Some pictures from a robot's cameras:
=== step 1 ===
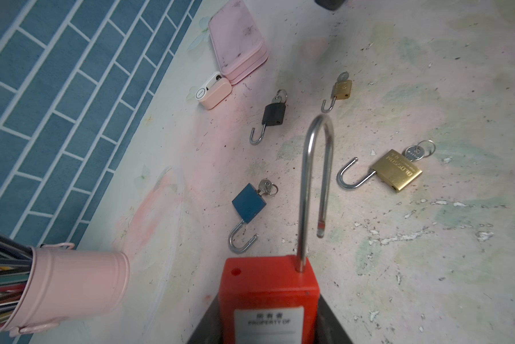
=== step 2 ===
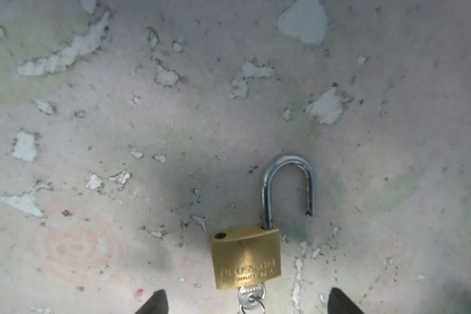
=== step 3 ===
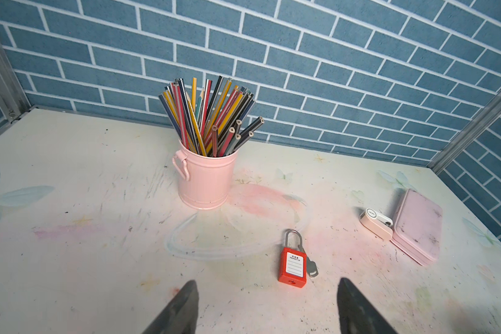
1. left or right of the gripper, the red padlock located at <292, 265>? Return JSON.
{"answer": "right"}
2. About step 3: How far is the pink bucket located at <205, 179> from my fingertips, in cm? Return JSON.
{"answer_cm": 24.8}
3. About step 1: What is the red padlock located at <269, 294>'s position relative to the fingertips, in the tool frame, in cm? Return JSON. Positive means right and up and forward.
{"right_cm": 0.2, "up_cm": 2.2, "forward_cm": -1.4}
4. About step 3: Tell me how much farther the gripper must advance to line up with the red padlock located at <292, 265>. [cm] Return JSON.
{"answer_cm": 16.1}
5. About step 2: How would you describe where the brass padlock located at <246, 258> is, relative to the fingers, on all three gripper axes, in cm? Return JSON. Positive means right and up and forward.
{"right_cm": 0.1, "up_cm": 0.9, "forward_cm": 1.4}
